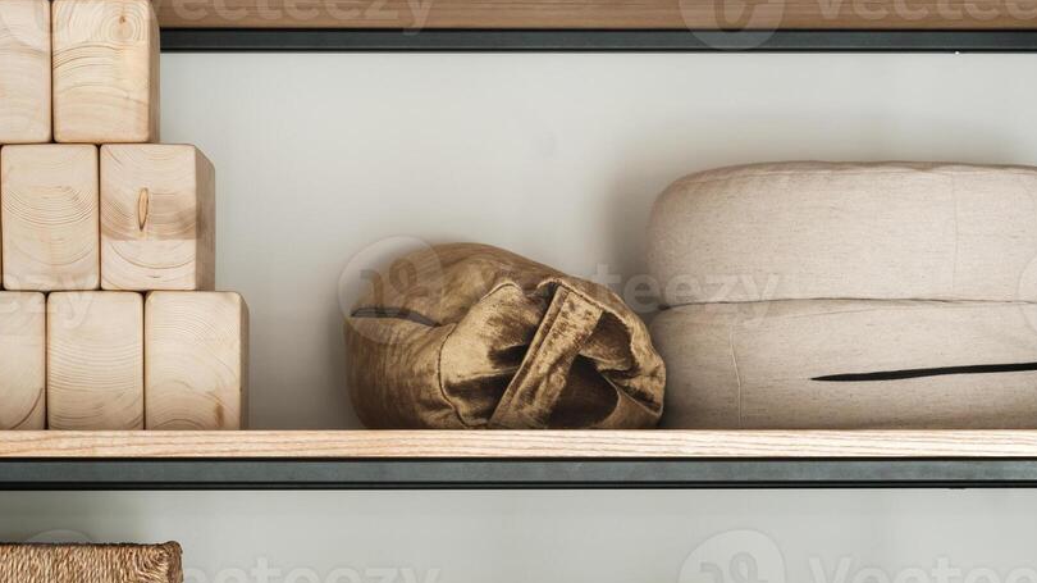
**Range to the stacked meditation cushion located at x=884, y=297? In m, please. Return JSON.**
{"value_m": 1.76}

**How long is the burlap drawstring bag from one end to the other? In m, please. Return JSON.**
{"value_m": 0.25}

